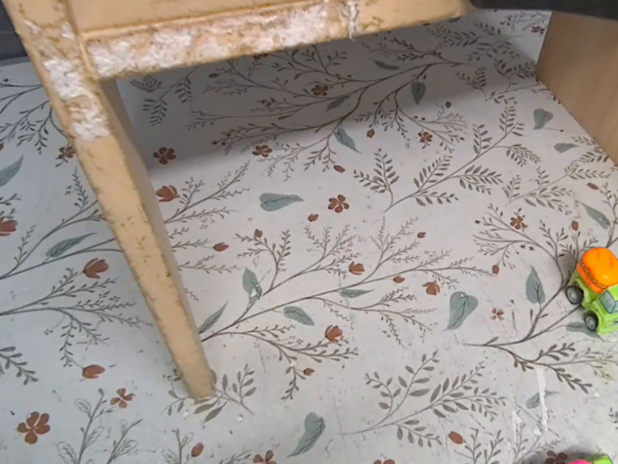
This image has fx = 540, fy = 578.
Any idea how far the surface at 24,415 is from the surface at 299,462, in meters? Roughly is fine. ~0.16 m
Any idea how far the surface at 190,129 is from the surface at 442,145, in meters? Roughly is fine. ~0.21 m
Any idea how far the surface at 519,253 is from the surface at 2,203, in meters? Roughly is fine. ~0.37 m
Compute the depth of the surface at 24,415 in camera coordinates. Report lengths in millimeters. ~339 mm
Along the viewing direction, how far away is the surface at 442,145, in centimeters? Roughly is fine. ~47 cm
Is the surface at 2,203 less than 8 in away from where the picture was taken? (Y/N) N
